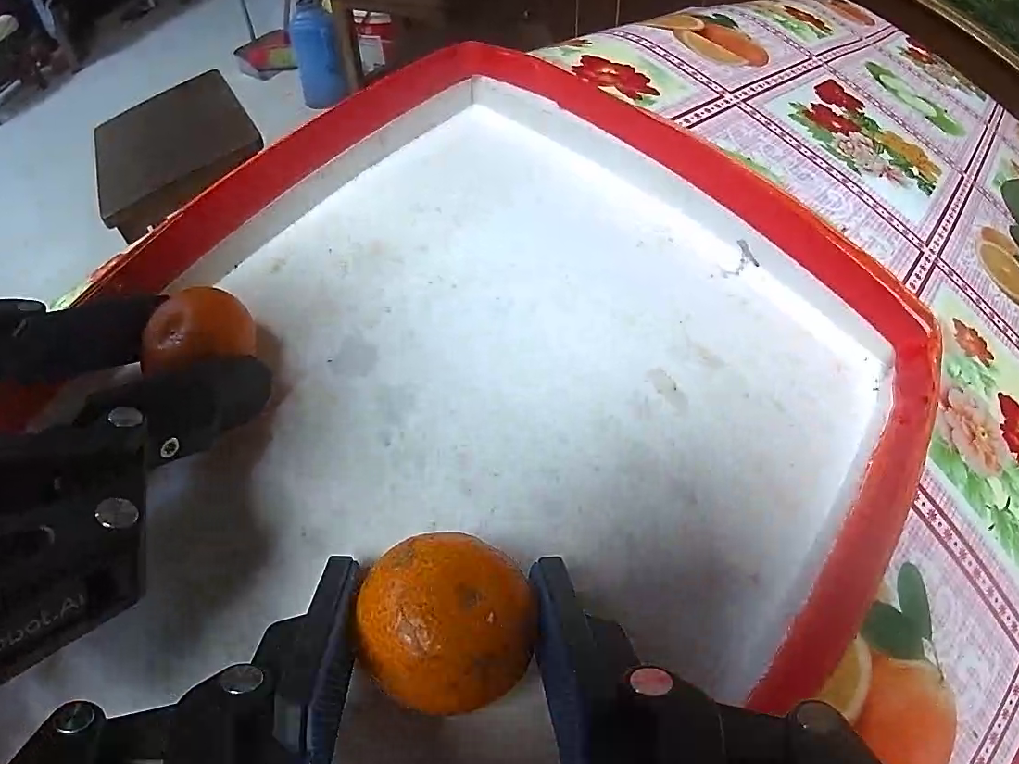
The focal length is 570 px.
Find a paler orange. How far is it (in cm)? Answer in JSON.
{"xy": [446, 622], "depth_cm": 9.4}
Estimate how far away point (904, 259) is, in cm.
17.2
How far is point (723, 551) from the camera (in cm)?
12.8
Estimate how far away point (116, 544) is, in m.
0.074
